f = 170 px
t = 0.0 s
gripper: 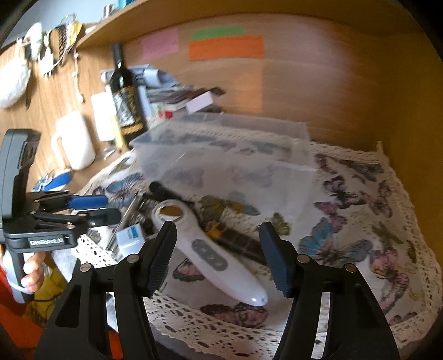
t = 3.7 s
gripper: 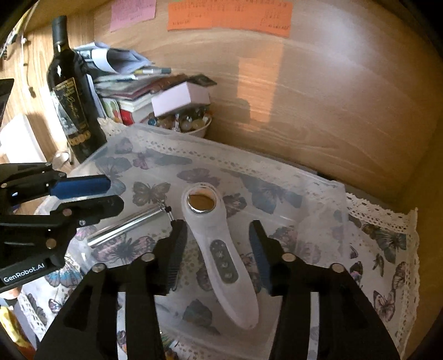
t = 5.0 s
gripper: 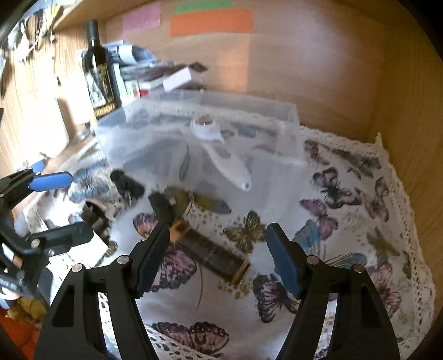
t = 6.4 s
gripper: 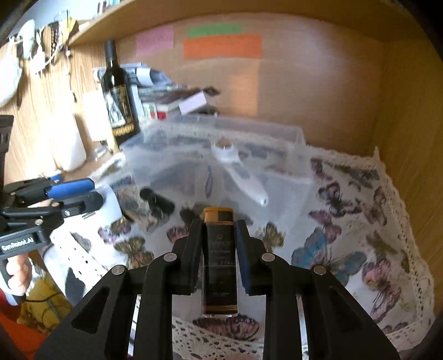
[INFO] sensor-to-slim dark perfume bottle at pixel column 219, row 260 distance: 9 centimeters
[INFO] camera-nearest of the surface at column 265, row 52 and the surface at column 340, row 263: the surface at column 340, row 263
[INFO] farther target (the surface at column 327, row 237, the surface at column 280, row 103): the surface at column 280, row 103
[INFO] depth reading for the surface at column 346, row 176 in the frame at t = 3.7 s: 25 centimeters
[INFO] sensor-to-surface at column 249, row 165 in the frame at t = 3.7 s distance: 24 centimeters
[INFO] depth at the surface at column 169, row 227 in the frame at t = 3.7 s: 17 centimeters
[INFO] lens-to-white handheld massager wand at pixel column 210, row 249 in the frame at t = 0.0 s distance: 15 centimeters
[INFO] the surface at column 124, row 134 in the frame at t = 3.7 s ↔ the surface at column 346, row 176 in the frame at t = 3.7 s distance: 41 centimeters
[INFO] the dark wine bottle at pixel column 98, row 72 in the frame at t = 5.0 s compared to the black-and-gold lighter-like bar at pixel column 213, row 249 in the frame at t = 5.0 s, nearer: the black-and-gold lighter-like bar
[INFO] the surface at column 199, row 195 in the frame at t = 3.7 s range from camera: 16 centimeters
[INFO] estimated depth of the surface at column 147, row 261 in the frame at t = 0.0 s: 7 centimeters
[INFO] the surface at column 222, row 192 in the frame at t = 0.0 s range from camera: 23 centimeters
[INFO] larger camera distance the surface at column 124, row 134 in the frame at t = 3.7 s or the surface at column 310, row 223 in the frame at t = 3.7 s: the surface at column 124, row 134 in the frame at t = 3.7 s
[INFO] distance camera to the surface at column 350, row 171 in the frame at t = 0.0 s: 26 centimeters
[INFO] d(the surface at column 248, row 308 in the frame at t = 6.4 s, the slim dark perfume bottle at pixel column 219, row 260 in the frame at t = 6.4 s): 8 centimeters
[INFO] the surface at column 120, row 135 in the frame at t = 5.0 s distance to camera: 17 centimeters
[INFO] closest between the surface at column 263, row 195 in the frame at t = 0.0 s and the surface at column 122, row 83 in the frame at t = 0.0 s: the surface at column 263, row 195 in the frame at t = 0.0 s
